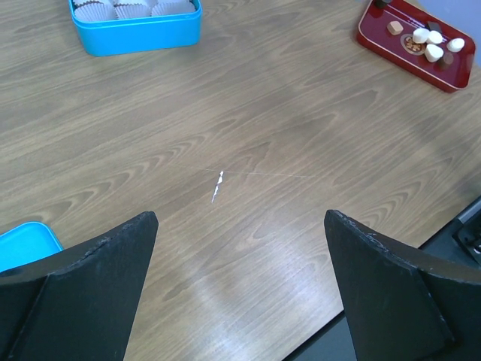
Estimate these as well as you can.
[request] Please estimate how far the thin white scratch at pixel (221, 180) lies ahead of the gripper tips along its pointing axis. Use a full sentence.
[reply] The gripper's remaining advance to be level with the thin white scratch at pixel (221, 180) is 18.8cm.
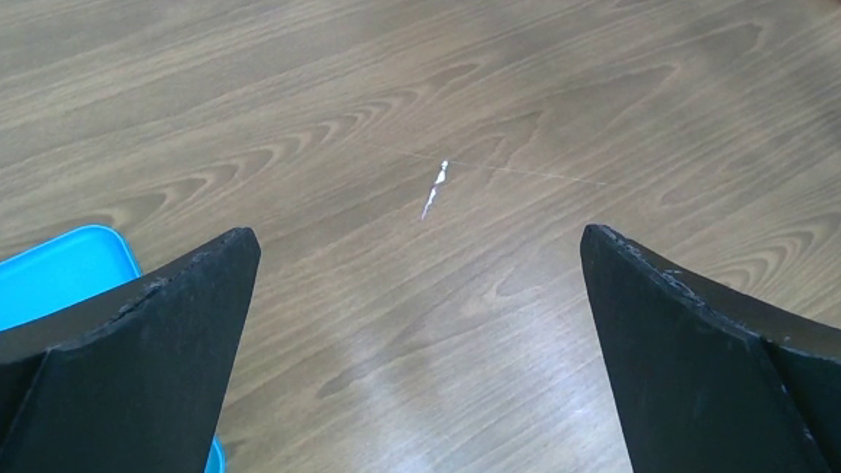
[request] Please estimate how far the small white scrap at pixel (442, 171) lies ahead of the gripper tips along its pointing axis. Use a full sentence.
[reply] The gripper's remaining advance to be level with the small white scrap at pixel (442, 171) is 18.8cm.
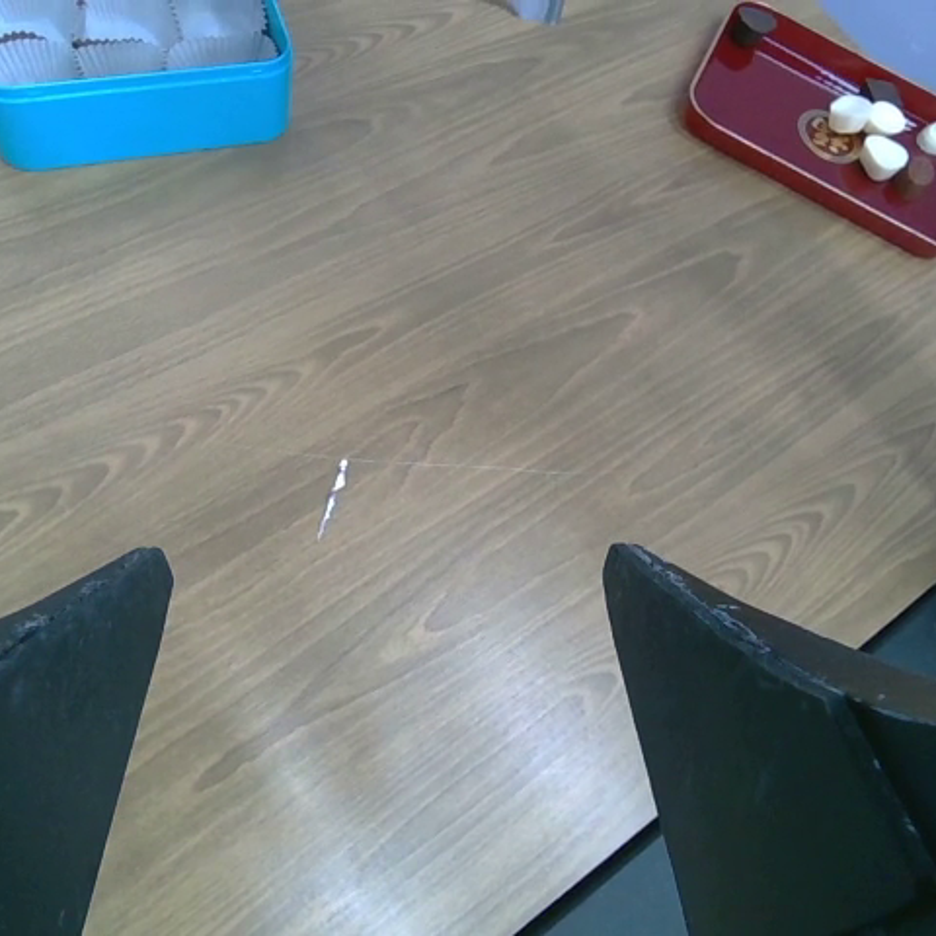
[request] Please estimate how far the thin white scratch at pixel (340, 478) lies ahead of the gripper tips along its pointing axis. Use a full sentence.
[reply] The gripper's remaining advance to be level with the thin white scratch at pixel (340, 478) is 18.7cm.
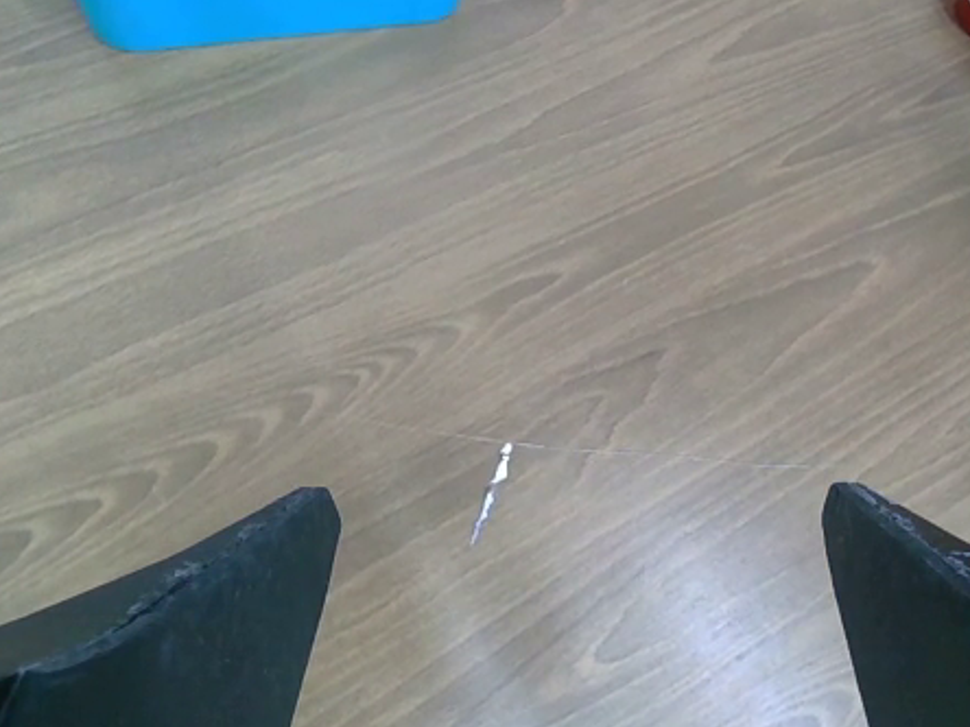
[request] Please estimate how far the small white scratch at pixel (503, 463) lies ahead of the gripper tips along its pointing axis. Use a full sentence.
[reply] The gripper's remaining advance to be level with the small white scratch at pixel (503, 463) is 14.7cm.
